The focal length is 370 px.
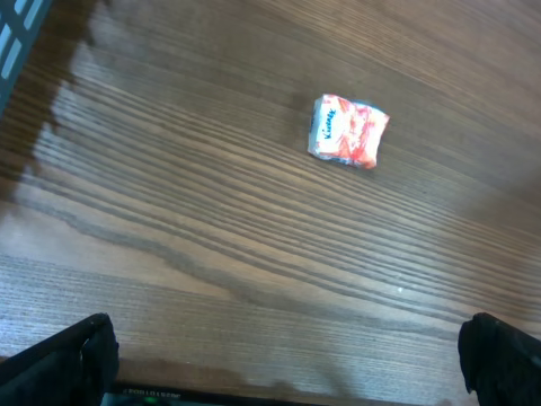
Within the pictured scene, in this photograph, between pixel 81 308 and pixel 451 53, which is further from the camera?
pixel 451 53

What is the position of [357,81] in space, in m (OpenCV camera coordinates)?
(0.089, -0.123, 0.366)

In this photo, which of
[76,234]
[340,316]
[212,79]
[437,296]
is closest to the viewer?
[76,234]

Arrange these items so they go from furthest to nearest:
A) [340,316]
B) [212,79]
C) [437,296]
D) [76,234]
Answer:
1. [437,296]
2. [340,316]
3. [212,79]
4. [76,234]

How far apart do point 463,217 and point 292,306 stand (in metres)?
0.220

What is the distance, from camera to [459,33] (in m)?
0.400

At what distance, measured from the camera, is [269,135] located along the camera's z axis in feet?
1.124

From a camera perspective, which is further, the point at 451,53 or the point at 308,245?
the point at 451,53

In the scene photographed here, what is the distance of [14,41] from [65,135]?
79 millimetres

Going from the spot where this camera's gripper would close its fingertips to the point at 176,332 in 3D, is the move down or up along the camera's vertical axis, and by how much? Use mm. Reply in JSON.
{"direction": "down", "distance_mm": 78}

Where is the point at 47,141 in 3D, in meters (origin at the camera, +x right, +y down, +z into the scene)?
(-0.174, -0.048, 0.297)

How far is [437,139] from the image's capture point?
1.285ft

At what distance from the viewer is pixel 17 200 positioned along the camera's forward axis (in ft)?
0.957

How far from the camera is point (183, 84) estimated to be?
323mm

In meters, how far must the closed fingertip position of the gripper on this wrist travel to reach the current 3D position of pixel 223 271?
0.243

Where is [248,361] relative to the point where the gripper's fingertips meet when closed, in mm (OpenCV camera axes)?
(-25, 112, 242)

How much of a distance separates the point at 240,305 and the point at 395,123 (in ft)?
0.789

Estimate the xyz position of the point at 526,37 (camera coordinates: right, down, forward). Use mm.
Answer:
(315, -203, 426)

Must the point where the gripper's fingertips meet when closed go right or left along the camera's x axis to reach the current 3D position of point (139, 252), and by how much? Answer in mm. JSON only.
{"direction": "left", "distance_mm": 115}

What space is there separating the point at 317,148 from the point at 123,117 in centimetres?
16.6

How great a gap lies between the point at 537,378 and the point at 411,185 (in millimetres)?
335

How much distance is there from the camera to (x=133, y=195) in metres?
0.313

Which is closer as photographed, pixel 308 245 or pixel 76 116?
pixel 76 116

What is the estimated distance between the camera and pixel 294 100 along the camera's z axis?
34.9 cm

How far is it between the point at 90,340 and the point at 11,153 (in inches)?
10.48

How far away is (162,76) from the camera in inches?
12.55

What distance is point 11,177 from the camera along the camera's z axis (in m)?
0.291
